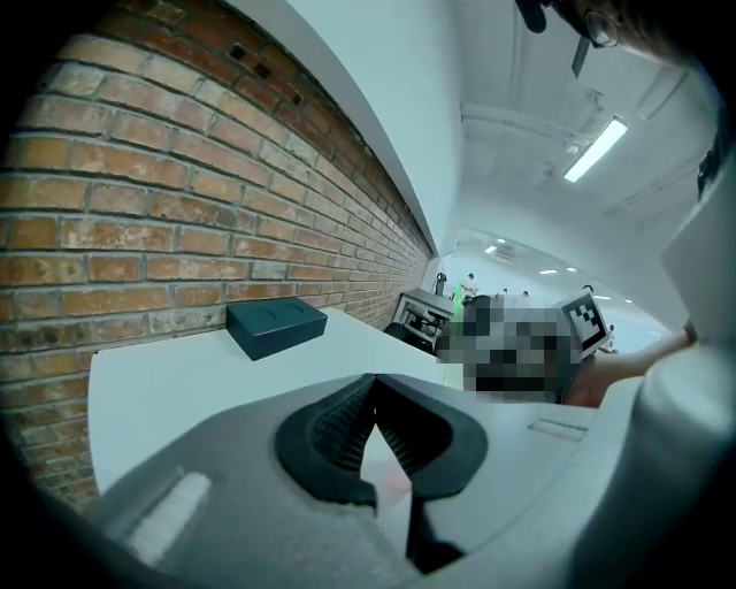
Question: Judging by depth only, is the box seen at column 276, row 324 nearer to the viewer than point column 488, row 170? Answer yes or no.
Answer: Yes

Question: Judging by depth only, is point column 330, row 166 nearer to the viewer than point column 388, row 292? Answer yes or no.
Answer: Yes

Question: Judging by depth only, is point column 441, row 244 nearer to the viewer than point column 216, row 374? Answer yes or no.
Answer: No

Question: Judging by depth only, is point column 347, row 306 nearer to the viewer than point column 407, row 232? Answer yes or no.
Answer: Yes

Question: Q: distance between the box seen at column 276, row 324 and point column 347, row 306?
Answer: About 58.6 cm apart.

Question: Tell me how far it is between point column 441, row 244 and point column 488, row 170.
Answer: Around 165.5 cm.

